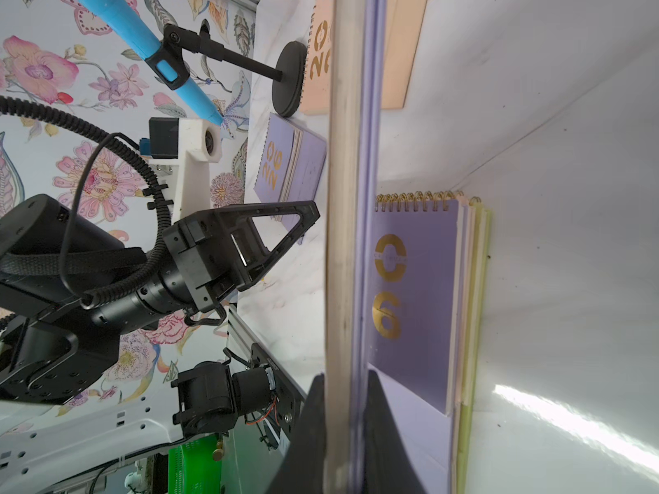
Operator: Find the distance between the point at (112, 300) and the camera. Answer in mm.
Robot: 204
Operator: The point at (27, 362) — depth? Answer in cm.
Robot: 20.8
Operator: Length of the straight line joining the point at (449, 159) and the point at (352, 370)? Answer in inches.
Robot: 8.1
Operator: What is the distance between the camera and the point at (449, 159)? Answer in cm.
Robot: 22.6
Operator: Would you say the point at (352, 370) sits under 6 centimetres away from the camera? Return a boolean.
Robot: false
